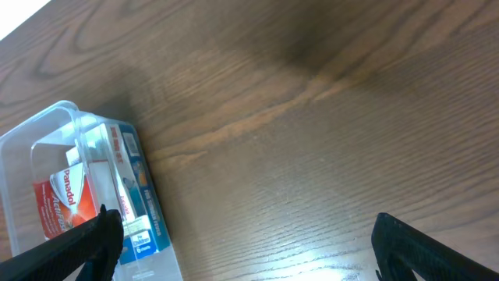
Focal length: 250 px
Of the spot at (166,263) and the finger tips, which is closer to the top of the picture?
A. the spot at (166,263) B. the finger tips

B

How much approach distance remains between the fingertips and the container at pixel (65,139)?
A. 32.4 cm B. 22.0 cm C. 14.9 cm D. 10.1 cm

B

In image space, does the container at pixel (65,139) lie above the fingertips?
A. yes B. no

A

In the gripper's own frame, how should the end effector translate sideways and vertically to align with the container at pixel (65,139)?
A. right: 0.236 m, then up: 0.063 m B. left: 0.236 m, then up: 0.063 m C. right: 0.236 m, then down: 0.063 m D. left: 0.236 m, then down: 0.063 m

D

